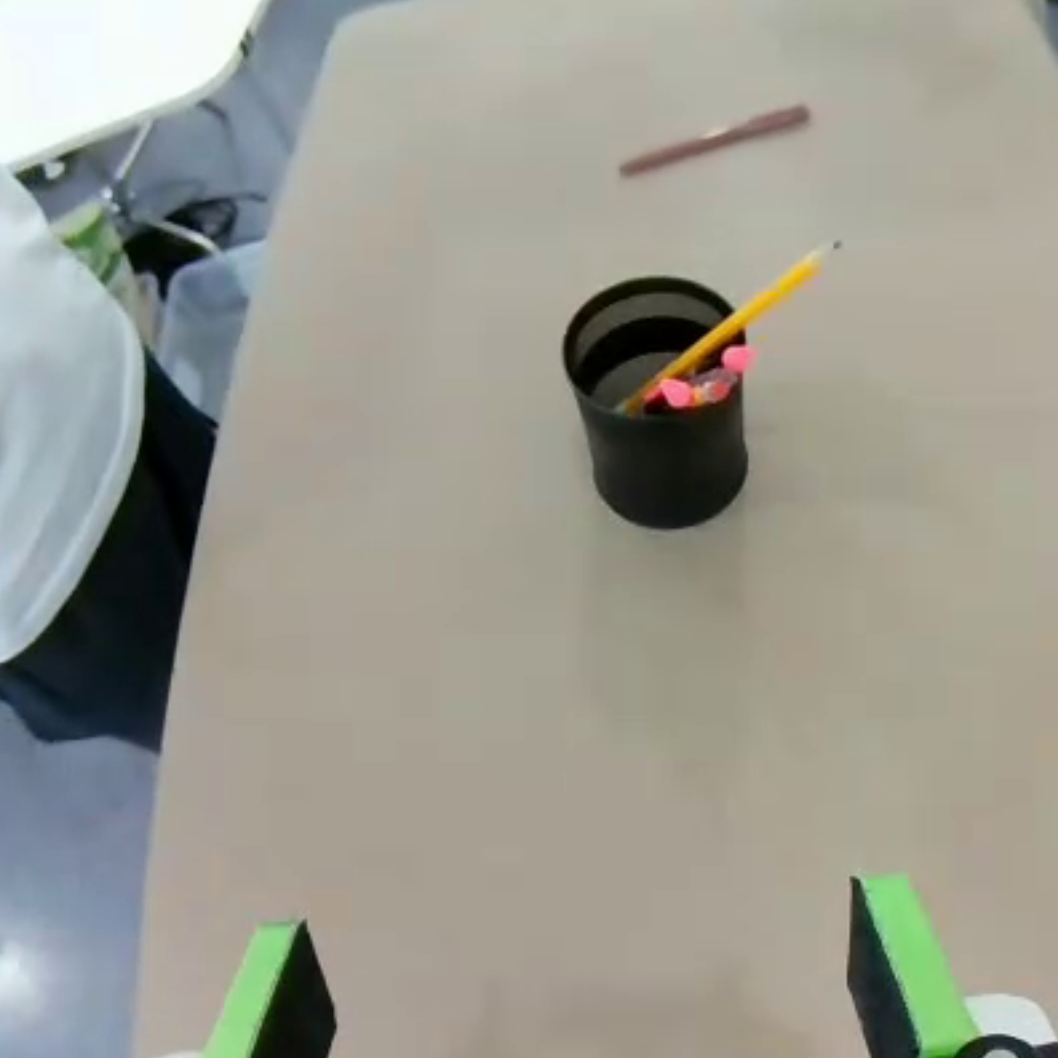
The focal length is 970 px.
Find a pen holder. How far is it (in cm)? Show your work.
Position in the image: (663, 466)
Edges: (639, 278), (675, 527)
Size in the image = √((675 - 639)² + (527 - 278)²) = 252 px
True size ≈ 12.5 cm
Depth = focal length × true size / size in the image = 970 × 12.5 / 252 = 48.1 cm
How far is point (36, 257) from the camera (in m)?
0.545
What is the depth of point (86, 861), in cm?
154.7
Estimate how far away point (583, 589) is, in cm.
49.2
